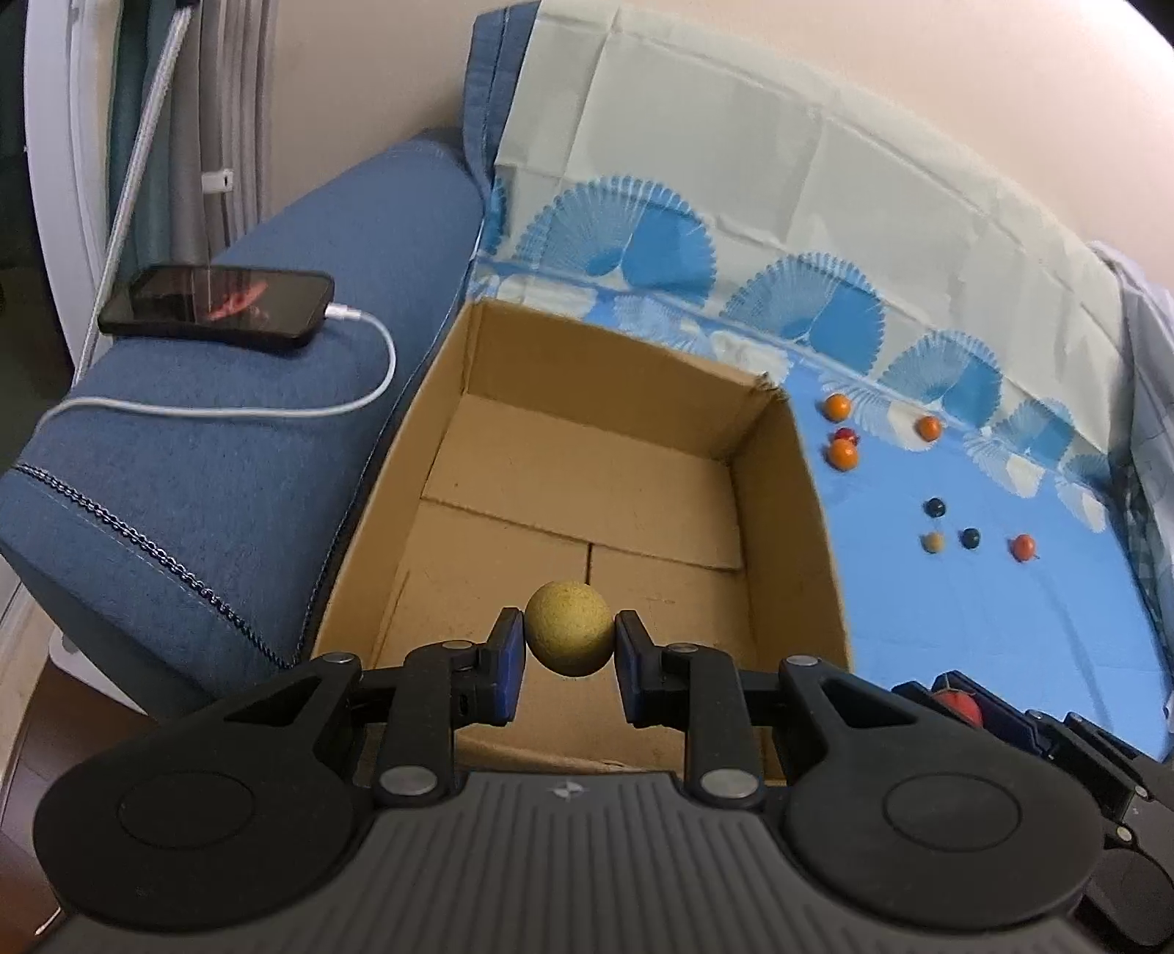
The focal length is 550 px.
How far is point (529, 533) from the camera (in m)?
0.41
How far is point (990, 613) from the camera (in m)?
0.51
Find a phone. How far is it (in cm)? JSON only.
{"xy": [266, 310], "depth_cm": 28.4}
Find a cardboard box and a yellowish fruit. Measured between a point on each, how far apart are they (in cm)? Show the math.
Cardboard box: pixel (556, 448), depth ≈ 47.3 cm
Yellowish fruit: pixel (569, 617), depth ≈ 13.4 cm
Difference across the image ≈ 6.9 cm
Depth difference = 47.3 − 13.4 = 33.9 cm
Straight-line distance = √(difference across the image² + depth difference²) = √(6.9² + 33.9²) = 34.6 cm
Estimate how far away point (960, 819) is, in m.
0.04
